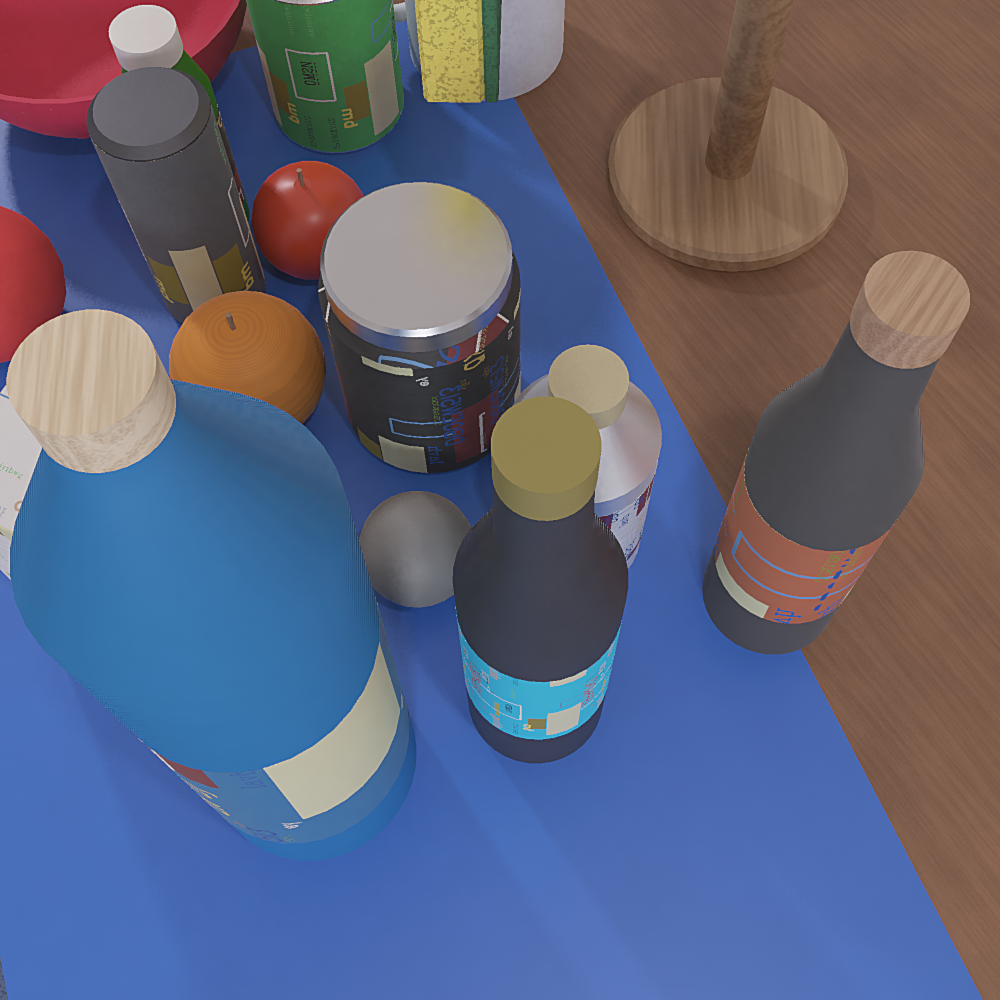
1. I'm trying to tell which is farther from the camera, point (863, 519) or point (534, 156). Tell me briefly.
point (534, 156)
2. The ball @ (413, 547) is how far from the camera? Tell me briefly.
20.1in.
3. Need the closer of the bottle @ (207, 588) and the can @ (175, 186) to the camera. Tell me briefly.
The bottle is nearer.
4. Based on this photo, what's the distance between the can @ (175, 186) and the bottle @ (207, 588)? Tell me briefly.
The distance is about 11.7in.
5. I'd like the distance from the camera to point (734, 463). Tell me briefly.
It's roughly 22.9in from the lens.
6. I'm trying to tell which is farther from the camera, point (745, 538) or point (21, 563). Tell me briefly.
It's point (745, 538).
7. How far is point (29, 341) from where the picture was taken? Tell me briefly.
Roughly 9.7in.
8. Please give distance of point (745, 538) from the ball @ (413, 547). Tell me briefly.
Just about 5.5in.
